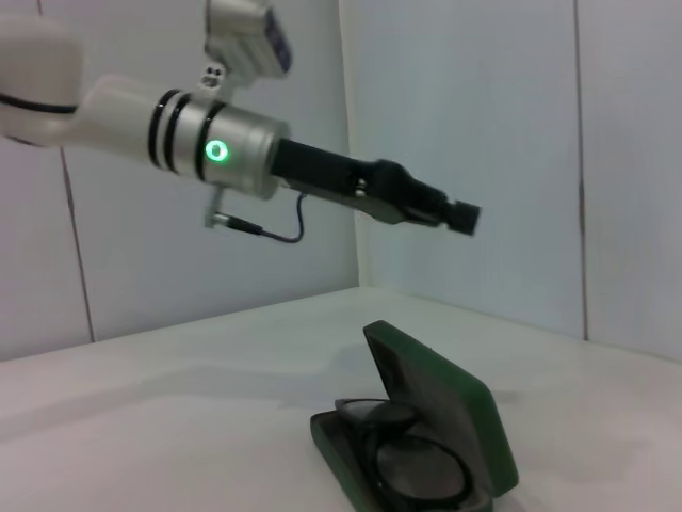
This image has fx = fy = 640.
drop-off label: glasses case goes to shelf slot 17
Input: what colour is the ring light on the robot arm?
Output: The ring light is green.
Input: what depth is the case at <448, 426> at
Give it in centimetres. Format: JSON
Output: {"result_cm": 39.7}
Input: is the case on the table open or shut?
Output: Open, lid tilted up
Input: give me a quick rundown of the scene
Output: A light-coloured robot arm with a black tool on its end reaches in from the left over a white surface. Below it, near the bottom of the view, is a case with a pair of glasses in it. Pale wall panels stand behind.
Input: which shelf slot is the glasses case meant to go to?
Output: Slot 17
Input: Camera distance of the spot at pixel <564, 328> (centimetres)? Format: JSON
Output: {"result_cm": 70.6}
